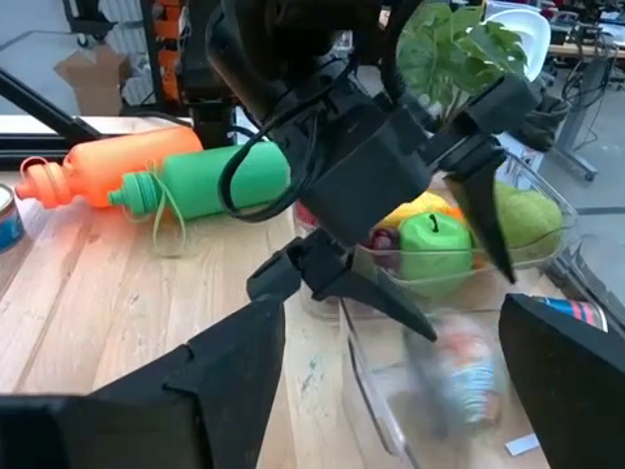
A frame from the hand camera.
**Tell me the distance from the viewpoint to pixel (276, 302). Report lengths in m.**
0.101 metres

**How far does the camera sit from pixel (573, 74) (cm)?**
231.4 centimetres

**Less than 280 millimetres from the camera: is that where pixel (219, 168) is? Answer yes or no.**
no

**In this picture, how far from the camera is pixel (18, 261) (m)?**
0.434 metres

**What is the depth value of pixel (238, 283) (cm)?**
42.0 centimetres

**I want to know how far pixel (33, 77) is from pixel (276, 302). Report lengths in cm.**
346.3 centimetres

